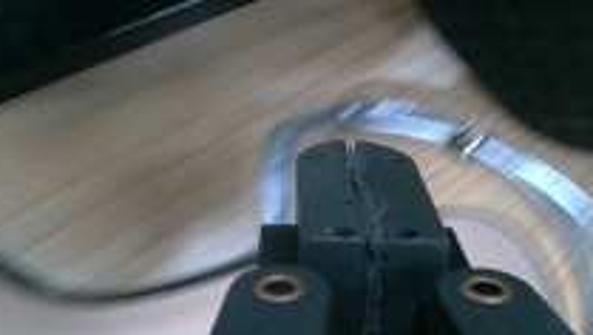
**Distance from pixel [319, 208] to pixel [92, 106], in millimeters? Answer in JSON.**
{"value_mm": 134}

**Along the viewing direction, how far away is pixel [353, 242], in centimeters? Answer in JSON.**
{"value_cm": 8.7}

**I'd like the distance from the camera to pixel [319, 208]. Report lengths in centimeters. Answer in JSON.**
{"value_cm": 9.7}

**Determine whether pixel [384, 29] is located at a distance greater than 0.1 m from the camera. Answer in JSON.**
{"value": true}

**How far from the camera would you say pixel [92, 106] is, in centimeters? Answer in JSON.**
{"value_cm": 20.7}

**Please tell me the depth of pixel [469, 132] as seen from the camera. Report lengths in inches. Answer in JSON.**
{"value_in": 9.5}

